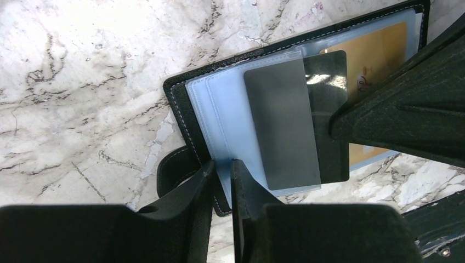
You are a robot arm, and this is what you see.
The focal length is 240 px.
Seen from in front of a backlit sign showing this photo, does the grey card seen at (275,81) appear to the right or left of the gold credit card seen at (375,50)?
left
Does a push to the left in the image carry the wallet toward or away from the grey card seen at (275,81)?
away from
Suppose I rotate this shot 90° clockwise to make it portrait. Will the gold credit card seen at (375,50) sit higher or lower in the frame than the wallet?
lower
Sorting the wallet and the gold credit card seen at (375,50) by pixel row counted from the top, largest first, which ends up first in the list: the gold credit card seen at (375,50) or the wallet?
the wallet
